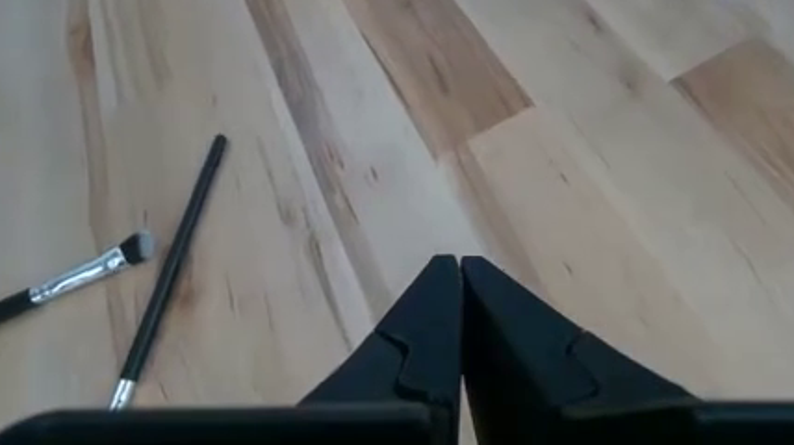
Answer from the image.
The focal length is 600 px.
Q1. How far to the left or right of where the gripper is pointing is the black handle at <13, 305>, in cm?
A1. left: 17.1 centimetres

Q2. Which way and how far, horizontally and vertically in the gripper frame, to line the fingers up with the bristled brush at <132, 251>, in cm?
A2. left: 12.0 centimetres, then down: 5.6 centimetres

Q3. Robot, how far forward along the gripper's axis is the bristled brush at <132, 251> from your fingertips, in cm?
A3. approximately 11.7 centimetres

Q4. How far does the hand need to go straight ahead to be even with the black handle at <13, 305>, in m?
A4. approximately 0.112 metres

